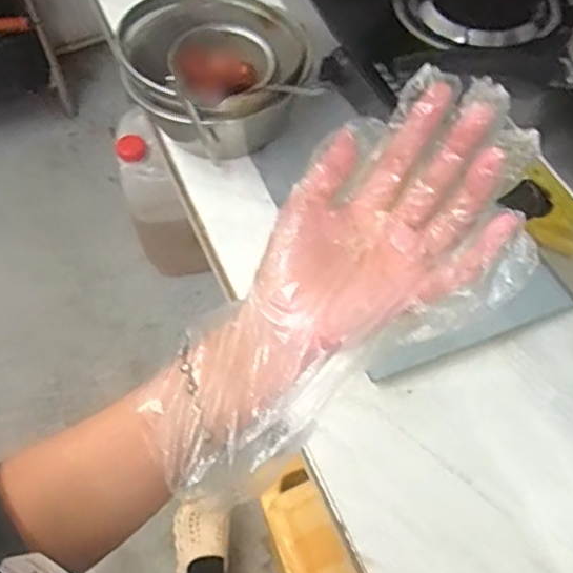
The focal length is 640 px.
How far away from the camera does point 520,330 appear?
0.675 metres

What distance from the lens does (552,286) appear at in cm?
67.7

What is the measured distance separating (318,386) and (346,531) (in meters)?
0.326

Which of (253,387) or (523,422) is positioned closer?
(253,387)

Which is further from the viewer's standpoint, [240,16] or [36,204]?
[36,204]

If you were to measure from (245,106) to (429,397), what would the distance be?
378 millimetres

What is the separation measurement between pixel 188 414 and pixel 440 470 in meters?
0.389

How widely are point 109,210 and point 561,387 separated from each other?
134.0cm

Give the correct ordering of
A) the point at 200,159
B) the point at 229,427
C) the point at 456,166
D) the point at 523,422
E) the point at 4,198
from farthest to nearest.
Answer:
the point at 4,198
the point at 200,159
the point at 523,422
the point at 456,166
the point at 229,427

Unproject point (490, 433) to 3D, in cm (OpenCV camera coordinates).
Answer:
(20.4, 14.7, 63.7)

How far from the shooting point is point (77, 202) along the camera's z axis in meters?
1.724

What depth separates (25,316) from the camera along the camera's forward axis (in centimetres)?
154.6

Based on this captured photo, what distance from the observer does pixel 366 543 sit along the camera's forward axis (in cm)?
57.9

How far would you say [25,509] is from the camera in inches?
12.93

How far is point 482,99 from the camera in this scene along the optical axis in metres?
0.321

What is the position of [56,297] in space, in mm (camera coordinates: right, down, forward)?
(-580, 27, 1595)

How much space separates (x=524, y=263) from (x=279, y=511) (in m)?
0.682

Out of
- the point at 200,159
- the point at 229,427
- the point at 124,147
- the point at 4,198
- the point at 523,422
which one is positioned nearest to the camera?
the point at 229,427

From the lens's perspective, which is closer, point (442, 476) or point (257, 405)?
point (257, 405)

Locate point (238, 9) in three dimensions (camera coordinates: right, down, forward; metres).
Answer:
(-0.063, -0.358, 0.839)

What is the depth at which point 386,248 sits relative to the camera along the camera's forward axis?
0.335 m

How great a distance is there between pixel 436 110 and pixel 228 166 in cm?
51.9

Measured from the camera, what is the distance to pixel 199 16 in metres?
0.829
